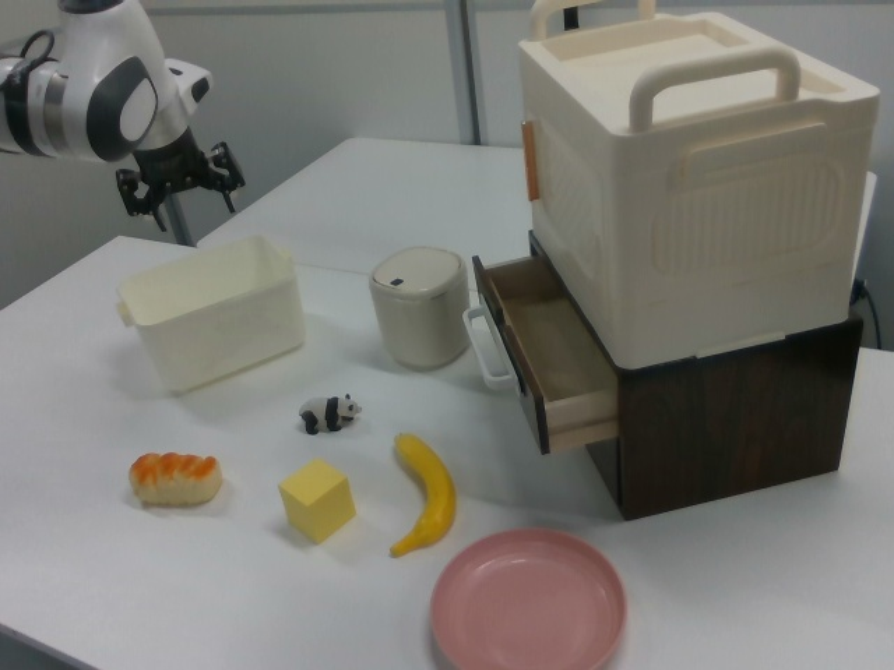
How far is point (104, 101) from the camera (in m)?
0.835
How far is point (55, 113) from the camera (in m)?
0.833
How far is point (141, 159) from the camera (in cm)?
101.2
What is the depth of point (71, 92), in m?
0.830
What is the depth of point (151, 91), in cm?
89.2
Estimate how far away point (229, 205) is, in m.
1.140
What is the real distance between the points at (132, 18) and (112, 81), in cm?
7.4
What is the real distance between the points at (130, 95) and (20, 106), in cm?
10.6
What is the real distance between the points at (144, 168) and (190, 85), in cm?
11.6
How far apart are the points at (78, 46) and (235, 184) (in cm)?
29.9
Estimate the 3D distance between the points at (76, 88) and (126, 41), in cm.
7.7
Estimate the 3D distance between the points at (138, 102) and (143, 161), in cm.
15.3
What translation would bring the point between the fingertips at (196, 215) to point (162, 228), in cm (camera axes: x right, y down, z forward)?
-4.0, 1.9, -1.7
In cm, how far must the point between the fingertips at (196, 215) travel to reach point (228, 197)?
5.6
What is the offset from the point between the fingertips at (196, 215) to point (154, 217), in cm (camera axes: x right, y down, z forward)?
-4.4, 0.7, -3.8
